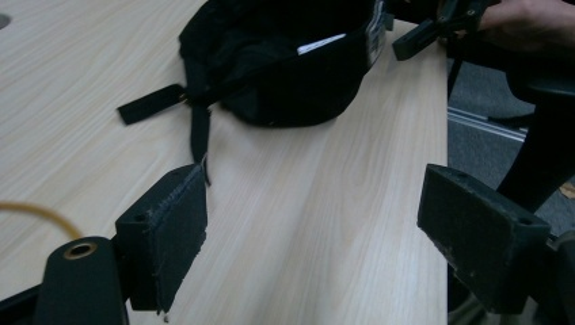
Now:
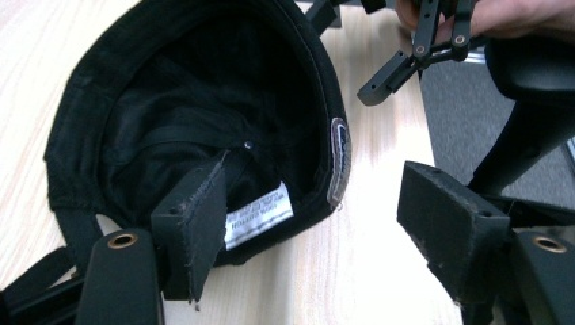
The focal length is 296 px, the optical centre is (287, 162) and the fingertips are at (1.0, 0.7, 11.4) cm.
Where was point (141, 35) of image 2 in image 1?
out of view
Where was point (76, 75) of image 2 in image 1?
[206, 5]
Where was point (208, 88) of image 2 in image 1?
[285, 39]
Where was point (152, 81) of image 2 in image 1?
[250, 26]
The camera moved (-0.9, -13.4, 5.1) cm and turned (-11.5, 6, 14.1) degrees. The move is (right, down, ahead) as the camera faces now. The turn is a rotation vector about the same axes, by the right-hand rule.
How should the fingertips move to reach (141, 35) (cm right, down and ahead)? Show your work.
Match in image 1: out of view, so can't triangulate
Depth ≈ 21.4 cm
Right of the camera ≈ -10.7 cm
Down from the camera ≈ -9.3 cm
From the fingertips = (right, down, depth) - fingertips = (-10.7, -9.3, 21.4) - (1.0, 0.7, 11.4) = (-11.7, -10.0, 10.0) cm
Between the fingers? no
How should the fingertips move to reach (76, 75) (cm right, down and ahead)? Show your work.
Match in image 1: (206, 5)
Lens distortion: small
Without the rotation = (206, 5) rotated by (11.5, -6, -14.1) degrees = (106, -56)
Parallax in y = -56 - 75 = -131 px
Pixels from centre = -56 - 162 = -218 px
Depth = (focal length × move down - pixels from centre × move ahead) / parallax = (296 × (-13.4) - (-218) × 5.1) / (-131) = (-3966.4 - (-1111.8)) / (-131) = -2854.6 / (-131) = 21.8 cm
Right of the camera ≈ -15.8 cm
Down from the camera ≈ -6.6 cm
From the fingertips = (right, down, depth) - fingertips = (-15.8, -6.6, 21.8) - (1.0, 0.7, 11.4) = (-16.8, -7.3, 10.4) cm
Between the fingers? no
